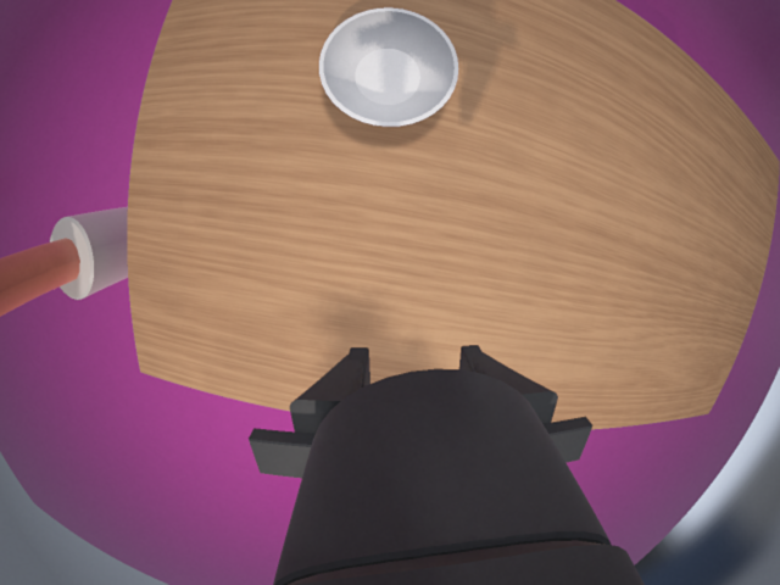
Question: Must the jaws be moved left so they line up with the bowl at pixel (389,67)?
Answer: Yep.

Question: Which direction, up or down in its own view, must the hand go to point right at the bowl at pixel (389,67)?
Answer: Up.

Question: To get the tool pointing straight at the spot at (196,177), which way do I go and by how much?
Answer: 17.3 cm left, 9.9 cm up.

